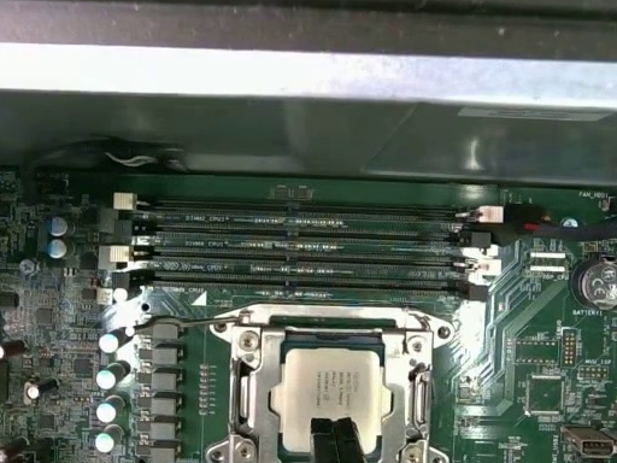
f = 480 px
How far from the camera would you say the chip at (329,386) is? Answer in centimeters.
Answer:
about 19.1 cm
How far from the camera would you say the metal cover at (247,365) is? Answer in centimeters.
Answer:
about 19.5 cm
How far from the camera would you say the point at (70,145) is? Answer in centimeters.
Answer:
about 16.0 cm
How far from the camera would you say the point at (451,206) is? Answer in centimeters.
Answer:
about 19.8 cm
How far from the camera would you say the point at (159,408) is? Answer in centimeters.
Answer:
about 19.2 cm
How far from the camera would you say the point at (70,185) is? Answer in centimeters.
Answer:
about 20.0 cm
